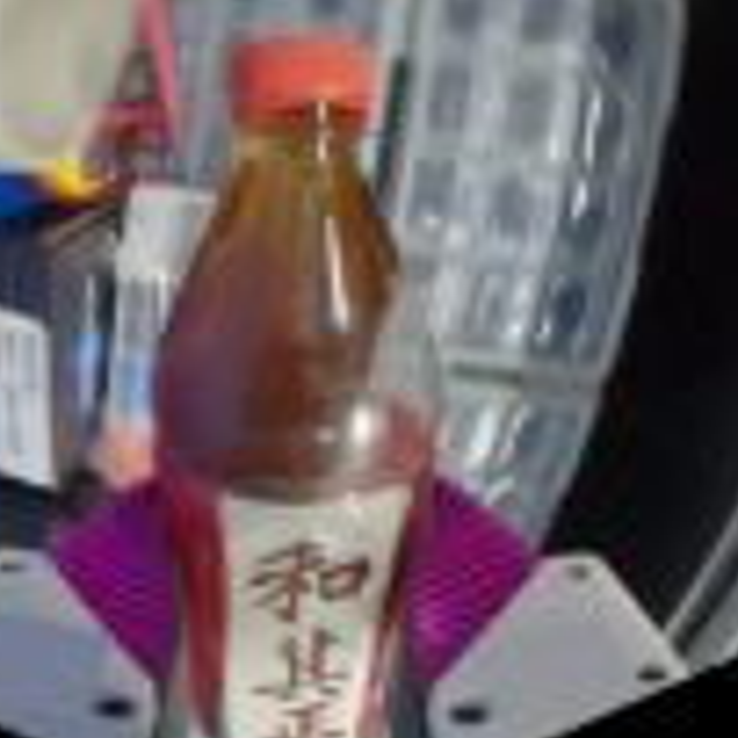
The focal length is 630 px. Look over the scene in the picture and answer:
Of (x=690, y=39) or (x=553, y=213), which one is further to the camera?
(x=690, y=39)

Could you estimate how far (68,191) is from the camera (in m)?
0.28

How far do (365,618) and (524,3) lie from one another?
35.8cm

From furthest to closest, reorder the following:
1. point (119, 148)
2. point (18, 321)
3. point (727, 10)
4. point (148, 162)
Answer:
point (727, 10)
point (148, 162)
point (119, 148)
point (18, 321)

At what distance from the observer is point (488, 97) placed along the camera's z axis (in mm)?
359

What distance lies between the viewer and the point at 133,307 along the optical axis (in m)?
0.33

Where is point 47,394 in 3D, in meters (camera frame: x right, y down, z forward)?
(-0.157, 0.019, 0.286)

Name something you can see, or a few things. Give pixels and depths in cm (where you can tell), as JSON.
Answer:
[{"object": "clear compartment box", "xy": [495, 133]}, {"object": "red cap", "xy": [307, 97]}, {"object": "white label", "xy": [307, 640], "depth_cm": 11.8}, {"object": "bottle", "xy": [300, 423], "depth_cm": 10.1}]

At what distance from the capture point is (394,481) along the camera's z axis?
10.7cm

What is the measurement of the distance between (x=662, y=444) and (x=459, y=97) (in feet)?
0.97

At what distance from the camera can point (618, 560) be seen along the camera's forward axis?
0.47 m

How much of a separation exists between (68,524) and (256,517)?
0.838ft

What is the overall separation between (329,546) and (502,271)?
0.32 meters

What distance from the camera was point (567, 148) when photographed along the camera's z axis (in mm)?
372

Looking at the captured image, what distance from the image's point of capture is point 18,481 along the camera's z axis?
1.043ft

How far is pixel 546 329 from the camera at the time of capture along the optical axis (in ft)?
1.38

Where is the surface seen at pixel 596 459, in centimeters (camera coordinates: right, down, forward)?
(21.3, 9.3, 56.5)

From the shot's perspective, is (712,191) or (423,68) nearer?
(423,68)
